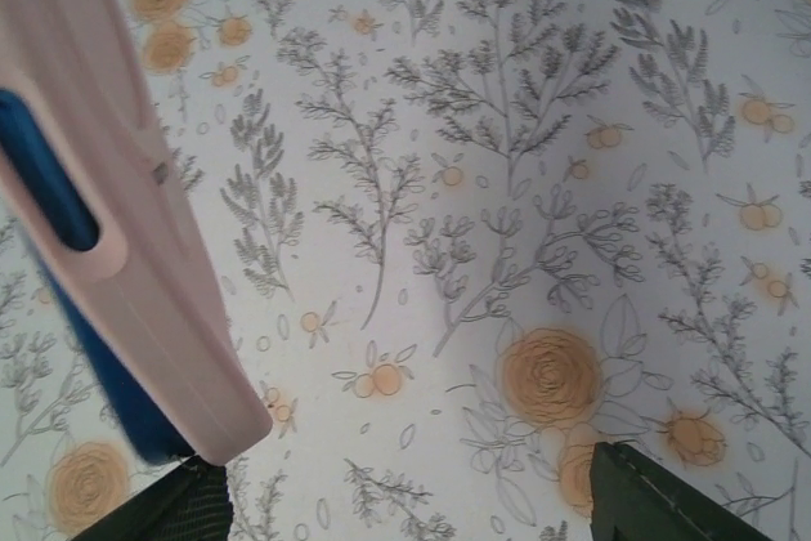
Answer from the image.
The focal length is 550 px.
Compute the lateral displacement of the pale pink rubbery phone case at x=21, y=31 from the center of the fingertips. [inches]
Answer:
1.8 to the left
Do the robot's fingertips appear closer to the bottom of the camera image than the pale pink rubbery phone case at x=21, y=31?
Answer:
yes
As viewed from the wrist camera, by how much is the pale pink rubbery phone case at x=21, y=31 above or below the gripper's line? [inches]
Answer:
2.8 up
